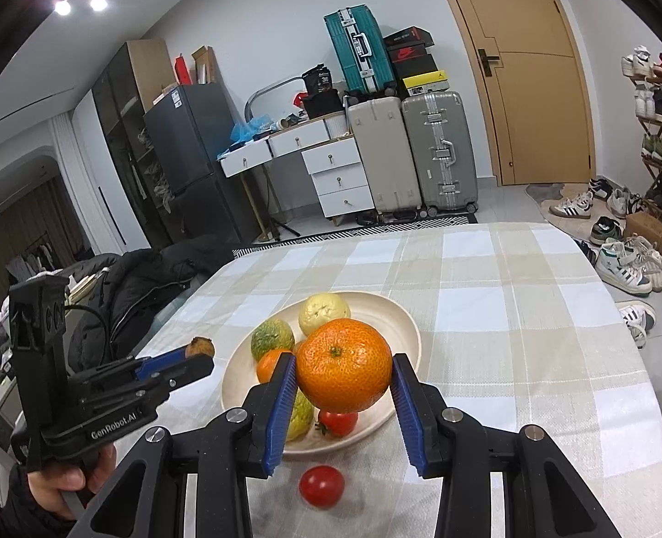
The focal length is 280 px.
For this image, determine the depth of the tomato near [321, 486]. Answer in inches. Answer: 5.5 in or so.
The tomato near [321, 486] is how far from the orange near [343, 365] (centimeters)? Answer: 11.0 cm or so.
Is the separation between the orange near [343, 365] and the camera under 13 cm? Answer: yes
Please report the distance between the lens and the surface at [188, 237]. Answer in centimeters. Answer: About 240.2 cm.
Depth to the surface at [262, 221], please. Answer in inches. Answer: Its depth is about 88.7 in.
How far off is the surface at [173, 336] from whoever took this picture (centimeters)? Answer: Looks like 41.9 cm.
